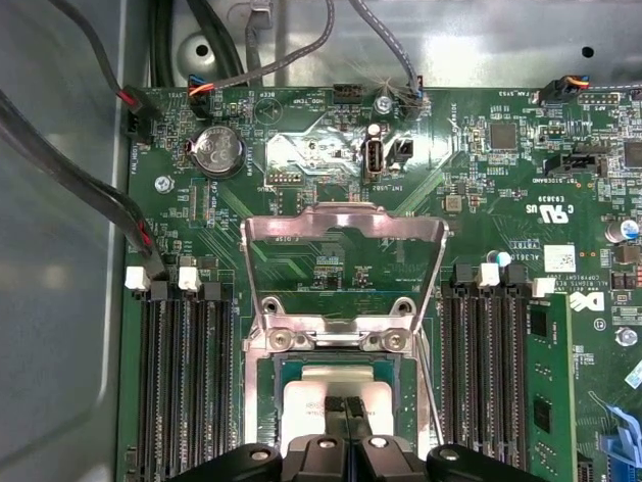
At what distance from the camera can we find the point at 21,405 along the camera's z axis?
4.56 inches

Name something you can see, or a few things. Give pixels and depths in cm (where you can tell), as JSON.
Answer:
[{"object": "motherboard", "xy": [483, 179], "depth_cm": 17.3}, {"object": "cpu cover", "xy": [298, 223]}]

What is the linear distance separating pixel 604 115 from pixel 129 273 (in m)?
0.21

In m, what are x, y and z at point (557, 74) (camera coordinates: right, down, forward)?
(0.113, -0.080, 0.191)

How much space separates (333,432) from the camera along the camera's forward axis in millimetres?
124

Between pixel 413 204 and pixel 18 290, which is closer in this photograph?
pixel 18 290

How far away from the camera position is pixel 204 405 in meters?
0.16

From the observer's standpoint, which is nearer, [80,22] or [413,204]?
[80,22]

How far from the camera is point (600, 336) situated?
167 mm

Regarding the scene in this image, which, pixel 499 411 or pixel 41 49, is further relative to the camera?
pixel 499 411

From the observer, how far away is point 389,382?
0.16m

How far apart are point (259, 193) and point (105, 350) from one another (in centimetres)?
8.9

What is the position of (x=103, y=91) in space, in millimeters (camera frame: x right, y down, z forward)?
(-86, -59, 158)

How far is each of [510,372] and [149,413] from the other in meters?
0.15

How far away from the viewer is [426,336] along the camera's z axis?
0.542 feet

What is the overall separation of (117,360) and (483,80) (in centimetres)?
20.7

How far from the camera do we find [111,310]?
16.2 centimetres

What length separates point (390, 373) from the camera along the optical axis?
16.0cm
